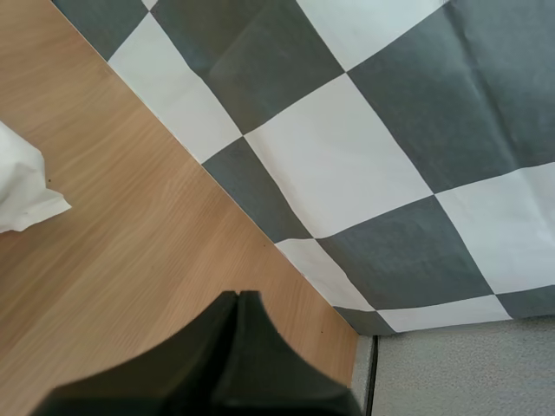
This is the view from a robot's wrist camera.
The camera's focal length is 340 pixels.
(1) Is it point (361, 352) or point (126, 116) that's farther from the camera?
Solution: point (361, 352)
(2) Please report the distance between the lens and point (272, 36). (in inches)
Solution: 11.0in
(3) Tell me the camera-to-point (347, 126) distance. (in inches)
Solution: 12.3in
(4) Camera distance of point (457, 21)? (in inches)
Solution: 9.2in
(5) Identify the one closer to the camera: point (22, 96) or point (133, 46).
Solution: point (22, 96)
